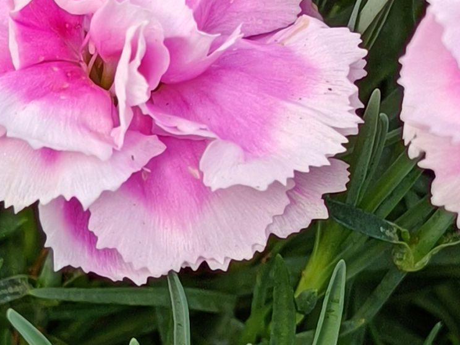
Between the narrow green leaf seen at (140, 297) and the pink petal seen at (46, 171), the one that comes first in depth is the pink petal.
From the viewpoint of this photo, the white and pink carnation seen at (119, 57) is 128 millimetres away.
